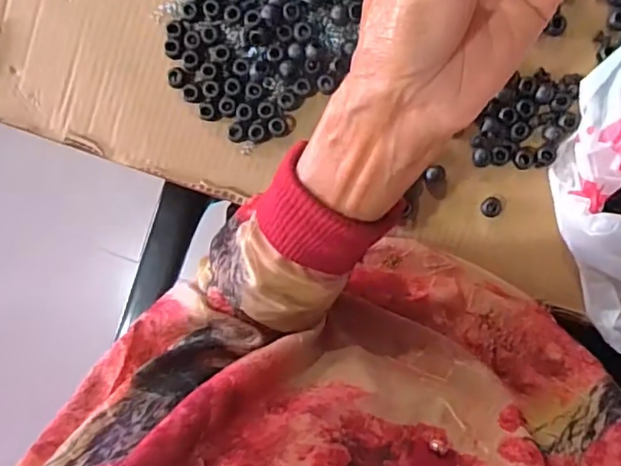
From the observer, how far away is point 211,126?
439mm

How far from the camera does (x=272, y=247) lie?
0.980 feet

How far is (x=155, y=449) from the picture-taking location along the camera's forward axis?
8.98 inches

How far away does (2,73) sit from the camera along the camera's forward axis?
45.4 cm

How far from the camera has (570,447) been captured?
308 millimetres

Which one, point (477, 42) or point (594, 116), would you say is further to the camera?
point (594, 116)

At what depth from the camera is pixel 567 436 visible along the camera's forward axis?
1.037 ft

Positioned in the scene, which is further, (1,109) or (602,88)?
(1,109)

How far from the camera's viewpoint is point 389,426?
289 millimetres

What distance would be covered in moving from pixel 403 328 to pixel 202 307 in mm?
128

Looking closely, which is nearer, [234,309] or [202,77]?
[234,309]

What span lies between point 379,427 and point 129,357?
5.61 inches

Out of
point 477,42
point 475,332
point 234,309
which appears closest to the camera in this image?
point 477,42

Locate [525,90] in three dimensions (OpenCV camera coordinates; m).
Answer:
(0.159, -0.106, 0.409)

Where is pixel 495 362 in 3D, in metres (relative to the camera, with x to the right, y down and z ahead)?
(0.124, 0.087, 0.372)

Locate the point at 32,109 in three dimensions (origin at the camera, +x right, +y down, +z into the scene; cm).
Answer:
(-21.6, -9.6, 45.0)

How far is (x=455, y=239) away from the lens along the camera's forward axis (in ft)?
1.420

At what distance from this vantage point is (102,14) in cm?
44.0

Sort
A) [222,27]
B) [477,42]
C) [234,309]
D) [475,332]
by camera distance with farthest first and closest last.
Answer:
[222,27] → [475,332] → [234,309] → [477,42]

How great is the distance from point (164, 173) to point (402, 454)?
283 mm

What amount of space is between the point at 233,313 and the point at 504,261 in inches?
8.80

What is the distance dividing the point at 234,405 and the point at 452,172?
25.0cm

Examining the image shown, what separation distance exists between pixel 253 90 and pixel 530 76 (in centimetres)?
20.9
